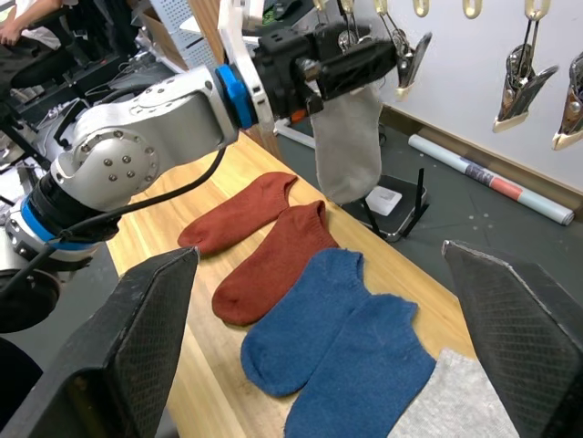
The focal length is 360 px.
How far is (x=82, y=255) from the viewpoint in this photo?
0.287 meters

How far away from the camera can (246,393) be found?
344 millimetres

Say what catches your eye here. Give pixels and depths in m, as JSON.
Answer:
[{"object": "light grey fabric ankle sock", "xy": [347, 146], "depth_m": 0.380}]

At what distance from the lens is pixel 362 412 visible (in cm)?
30.3

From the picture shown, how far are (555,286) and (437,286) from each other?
0.314 m

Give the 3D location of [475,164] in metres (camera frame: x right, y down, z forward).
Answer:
(0.570, -0.165, 1.112)

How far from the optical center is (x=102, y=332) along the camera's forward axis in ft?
0.203

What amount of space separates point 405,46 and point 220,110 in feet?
0.473

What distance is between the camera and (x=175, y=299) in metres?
0.085

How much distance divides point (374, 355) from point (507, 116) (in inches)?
8.90

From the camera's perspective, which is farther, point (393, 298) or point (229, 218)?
point (229, 218)

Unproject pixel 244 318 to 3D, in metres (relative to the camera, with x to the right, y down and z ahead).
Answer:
(-0.054, 0.111, 0.392)

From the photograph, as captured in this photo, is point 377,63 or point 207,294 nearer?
point 377,63

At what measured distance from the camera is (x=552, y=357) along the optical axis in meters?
0.062

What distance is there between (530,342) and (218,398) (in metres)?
0.343

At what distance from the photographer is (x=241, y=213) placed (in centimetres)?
50.7

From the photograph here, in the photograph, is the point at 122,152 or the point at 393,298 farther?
the point at 393,298

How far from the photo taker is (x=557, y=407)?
61 millimetres
